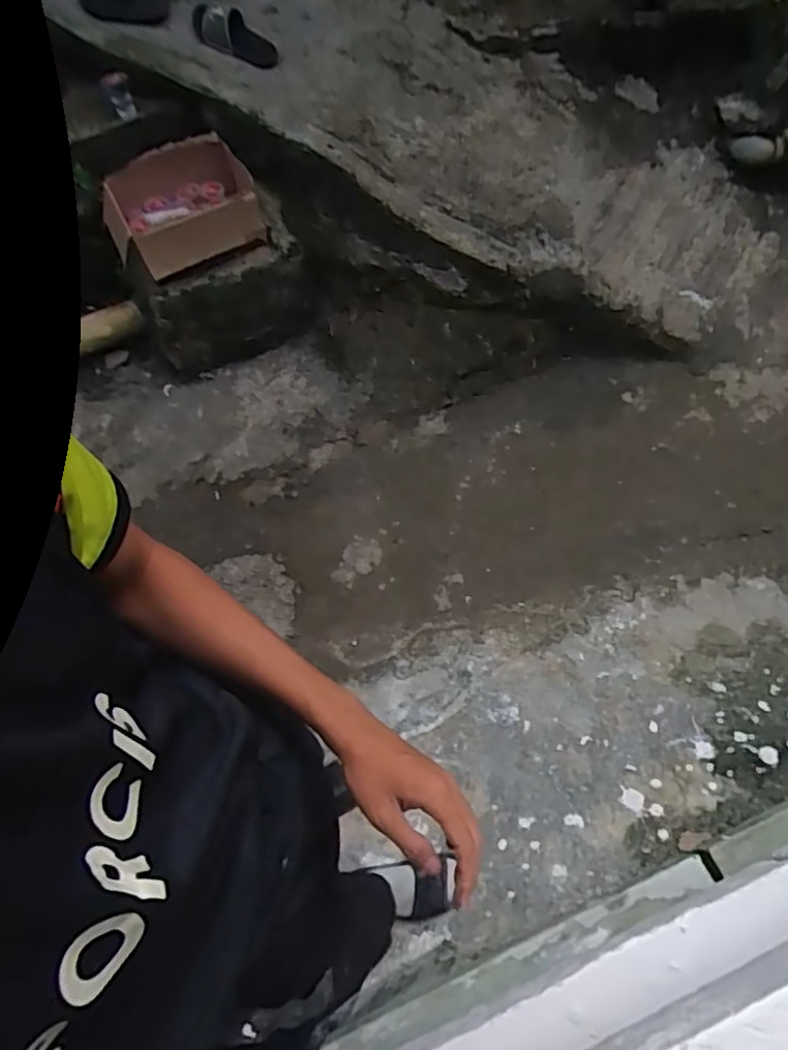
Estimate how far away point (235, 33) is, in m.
1.472
